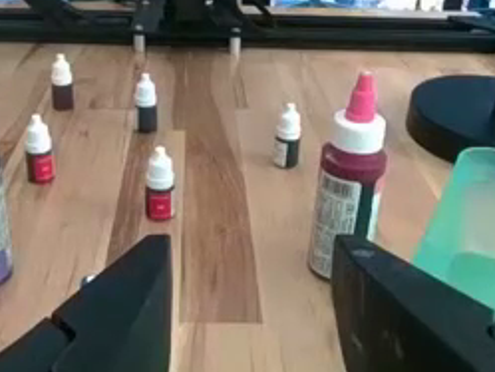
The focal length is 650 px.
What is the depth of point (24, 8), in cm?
76.7
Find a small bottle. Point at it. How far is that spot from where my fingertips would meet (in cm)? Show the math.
Where the fingertips would meet: pixel (260, 259), depth: about 10.9 cm
Small bottle: pixel (38, 134), depth: about 44.3 cm
Forward = object depth - fingertip depth = 44.3 - 10.9 = 33.4 cm
Right of the fingertips: about -12.0 cm
Down from the fingertips: about -2.9 cm
Total distance = sqrt(forward^2 + right^2 + down^2) = sqrt(33.4^2 + (-12.0)^2 + (-2.9)^2) = 35.6 cm
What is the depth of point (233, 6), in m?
0.73
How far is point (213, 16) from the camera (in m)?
0.73
